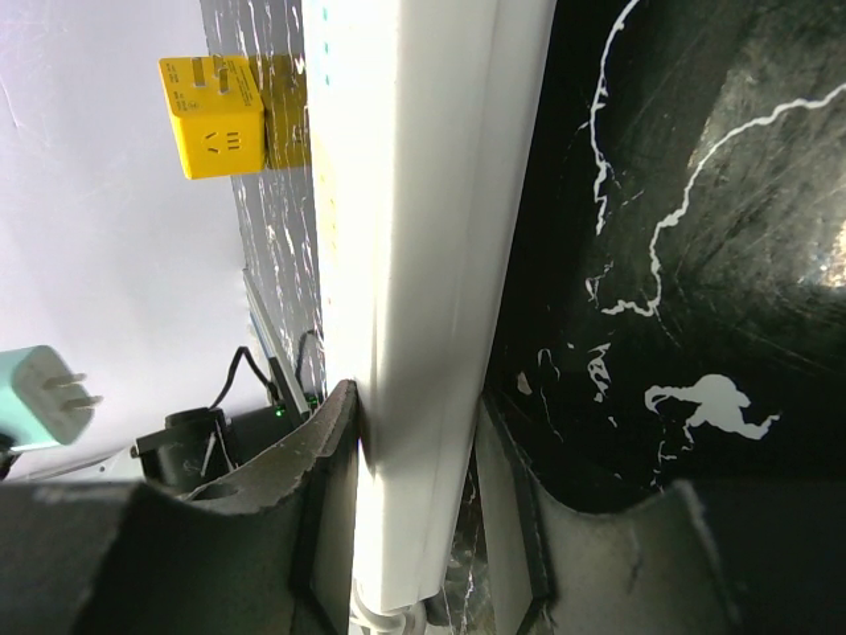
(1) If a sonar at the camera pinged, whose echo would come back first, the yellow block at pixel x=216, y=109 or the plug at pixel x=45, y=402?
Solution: The plug.
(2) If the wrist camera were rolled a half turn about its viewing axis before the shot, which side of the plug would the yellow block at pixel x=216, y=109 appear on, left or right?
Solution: Left.
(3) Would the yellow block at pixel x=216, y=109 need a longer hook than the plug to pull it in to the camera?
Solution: Yes.
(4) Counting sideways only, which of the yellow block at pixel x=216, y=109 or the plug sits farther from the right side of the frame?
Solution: The plug.
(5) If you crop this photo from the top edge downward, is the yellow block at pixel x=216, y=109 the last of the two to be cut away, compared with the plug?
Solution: No.
